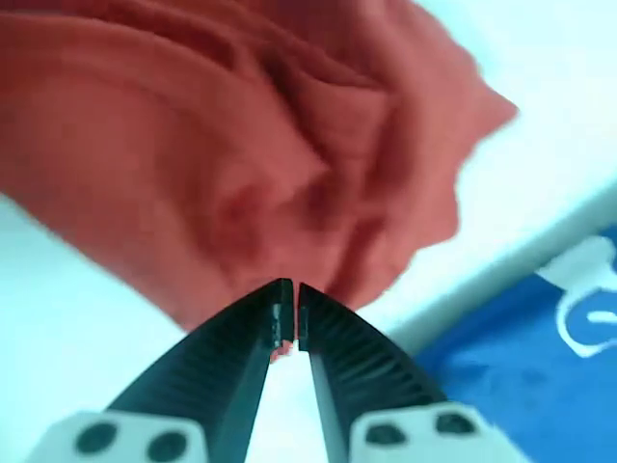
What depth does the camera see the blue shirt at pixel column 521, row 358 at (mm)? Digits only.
146
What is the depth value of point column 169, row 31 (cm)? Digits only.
11.2
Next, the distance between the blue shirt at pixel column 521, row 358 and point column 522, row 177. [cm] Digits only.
6.0
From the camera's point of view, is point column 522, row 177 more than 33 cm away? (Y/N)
N.
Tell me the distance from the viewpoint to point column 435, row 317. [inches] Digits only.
6.5
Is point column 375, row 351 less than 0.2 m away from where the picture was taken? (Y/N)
Y.
